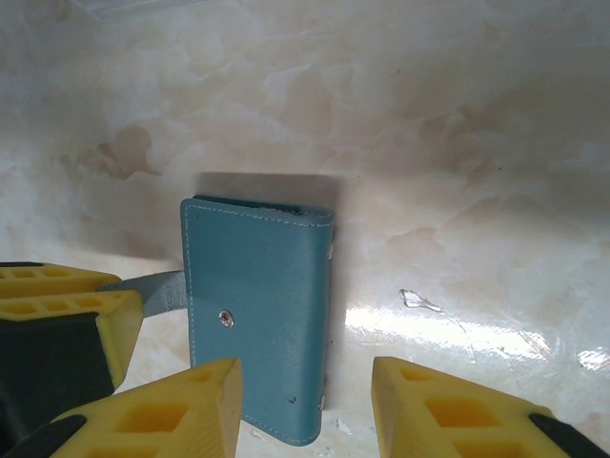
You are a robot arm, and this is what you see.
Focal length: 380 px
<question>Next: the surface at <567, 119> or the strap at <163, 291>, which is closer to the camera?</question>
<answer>The surface at <567, 119></answer>
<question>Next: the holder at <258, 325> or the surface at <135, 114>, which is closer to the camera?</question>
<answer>The holder at <258, 325></answer>
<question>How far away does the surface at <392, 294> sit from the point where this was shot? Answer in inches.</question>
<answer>6 in</answer>
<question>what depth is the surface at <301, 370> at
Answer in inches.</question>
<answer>6 in</answer>
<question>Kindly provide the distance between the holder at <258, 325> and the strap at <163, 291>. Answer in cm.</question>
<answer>5 cm</answer>
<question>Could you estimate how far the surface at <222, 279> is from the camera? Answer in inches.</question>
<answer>7 in</answer>
